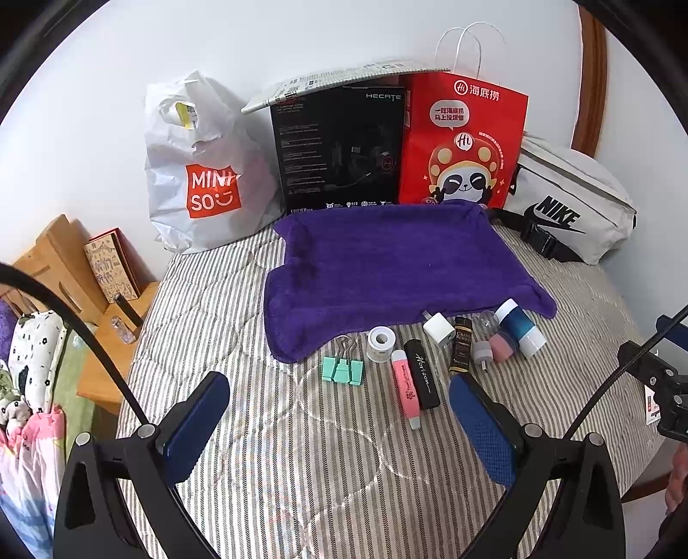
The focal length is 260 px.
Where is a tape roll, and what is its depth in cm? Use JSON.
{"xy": [381, 338], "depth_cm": 27.4}
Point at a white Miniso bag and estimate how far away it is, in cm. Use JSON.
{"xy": [211, 183], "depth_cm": 32.0}
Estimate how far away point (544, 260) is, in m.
0.380
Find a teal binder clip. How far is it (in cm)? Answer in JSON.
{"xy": [342, 369], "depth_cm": 26.6}
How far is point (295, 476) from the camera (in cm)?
20.1
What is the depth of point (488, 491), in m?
0.172
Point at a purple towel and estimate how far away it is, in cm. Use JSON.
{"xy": [359, 268], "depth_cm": 36.8}
